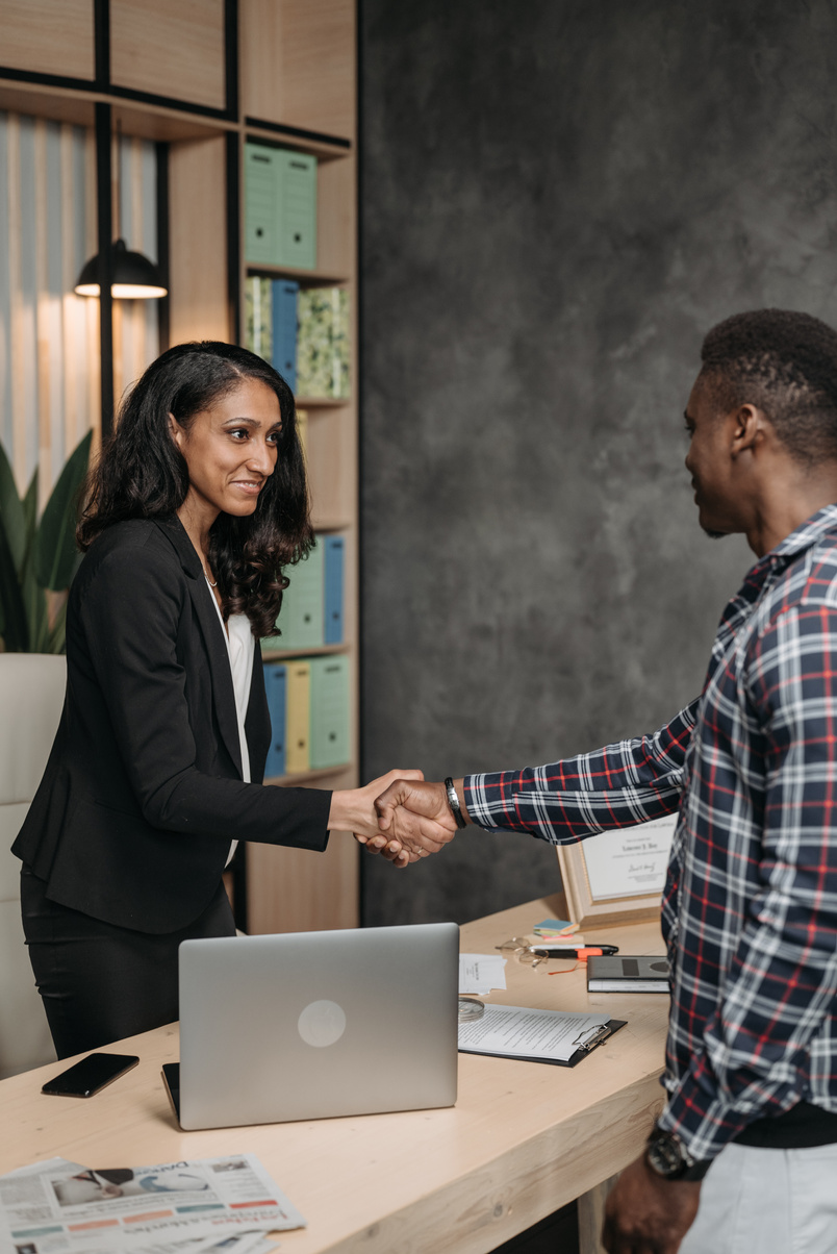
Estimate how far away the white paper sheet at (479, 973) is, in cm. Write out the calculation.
Edge pixels: (458, 973), (505, 974)
Real size parallel to the image plane ~ 7.6 cm
Size in pixels = sqrt((505 - 458)**2 + (974 - 973)**2) = 47 px
Focal length ~ 1190 px
Depth = focal length * real size / size in pixels = 1190 * 7.6 / 47 = 192.4 cm
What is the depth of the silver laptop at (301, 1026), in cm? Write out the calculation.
Edge pixels: (180, 1035), (456, 1017)
Real size parallel to the image plane ~ 32.1 cm
Size in pixels = sqrt((456 - 180)**2 + (1035 - 1017)**2) = 277 px
Depth = focal length * real size / size in pixels = 1190 * 32.1 / 277 = 137.9 cm
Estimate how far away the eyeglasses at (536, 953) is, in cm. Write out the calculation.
Edge pixels: (494, 948), (578, 958)
Real size parallel to the image plane ~ 14.7 cm
Size in pixels = sqrt((578 - 494)**2 + (958 - 948)**2) = 85 px
Depth = focal length * real size / size in pixels = 1190 * 14.7 / 85 = 205.8 cm
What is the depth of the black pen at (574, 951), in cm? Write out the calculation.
Edge pixels: (530, 952), (618, 951)
Real size parallel to the image plane ~ 15.3 cm
Size in pixels = sqrt((618 - 530)**2 + (952 - 951)**2) = 88 px
Depth = focal length * real size / size in pixels = 1190 * 15.3 / 88 = 206.9 cm
